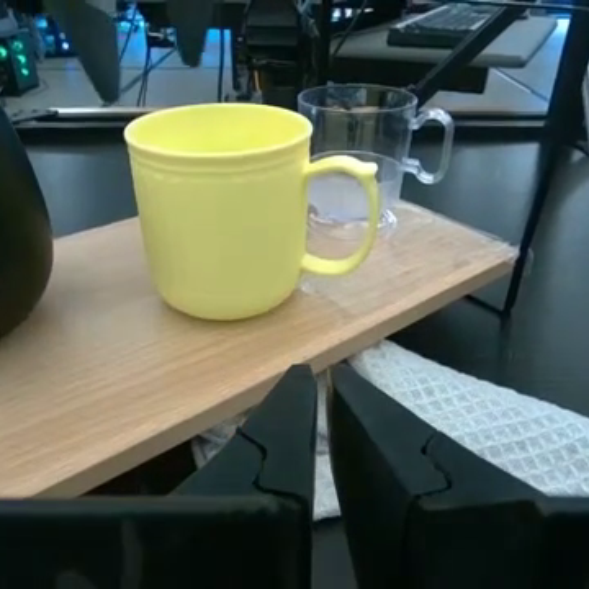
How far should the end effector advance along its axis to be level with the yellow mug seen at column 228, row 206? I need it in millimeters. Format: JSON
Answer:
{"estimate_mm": 143}
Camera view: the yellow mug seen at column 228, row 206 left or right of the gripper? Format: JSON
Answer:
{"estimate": "left"}
